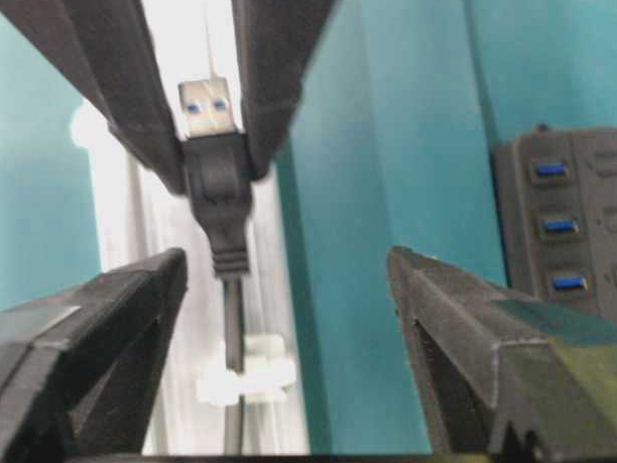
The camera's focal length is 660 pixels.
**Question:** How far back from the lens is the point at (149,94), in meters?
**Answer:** About 0.120 meters

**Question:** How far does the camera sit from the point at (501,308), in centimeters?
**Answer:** About 10.1 centimeters

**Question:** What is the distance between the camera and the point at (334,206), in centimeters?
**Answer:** About 24.9 centimeters

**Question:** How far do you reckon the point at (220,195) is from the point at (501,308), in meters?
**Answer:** About 0.063 meters

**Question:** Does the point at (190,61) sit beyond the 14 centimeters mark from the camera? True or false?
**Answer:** True

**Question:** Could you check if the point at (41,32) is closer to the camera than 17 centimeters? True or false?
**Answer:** True

